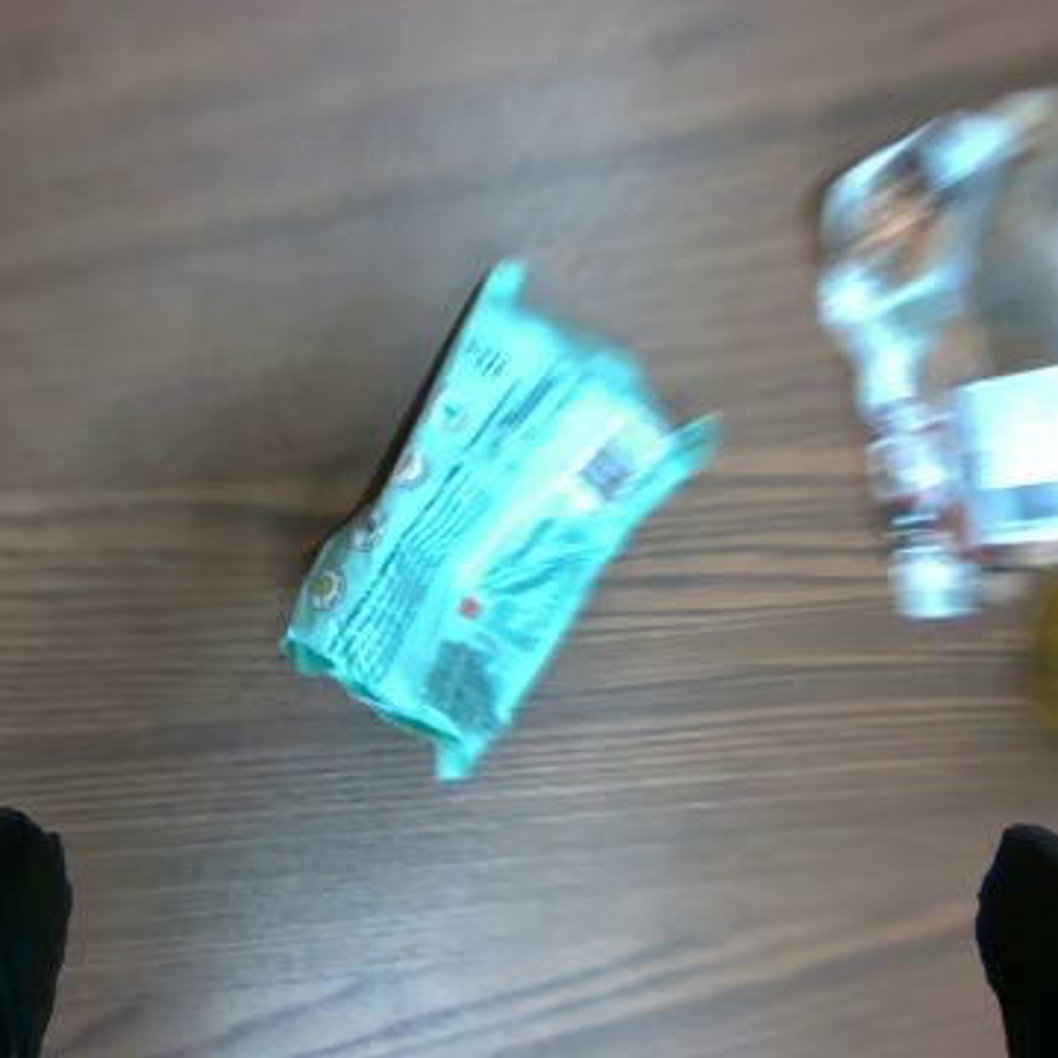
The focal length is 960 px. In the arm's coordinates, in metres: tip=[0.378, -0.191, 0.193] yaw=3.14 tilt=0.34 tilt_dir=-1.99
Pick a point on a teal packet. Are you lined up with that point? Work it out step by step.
Teal packet: at (486, 545)
Where the gripper would land: (425, 570)
Error right in the image ≈ 0.017 m
Error up in the image ≈ 0.006 m
Image right, in the arm's axes = (cos(yaw), sin(yaw)) = (cos(3.14), sin(3.14)) = (-1.000, 0.002)
Image up, in the arm's axes = (-sin(yaw), cos(yaw)) = (-0.002, -1.000)
Move = error right × image right + error up × image up = 0.017 × (-1.000, 0.002) + 0.006 × (-0.002, -1.000) = (-0.017, -0.006) m
Goal = tip + move = (0.378, -0.191) + (-0.017, -0.006) = (0.361, -0.197) m
Length of the move = √((-0.017)² + (-0.006)²) = 0.018 m
Lined up (within 0.02 m)? 0.018 < 0.02, so yes
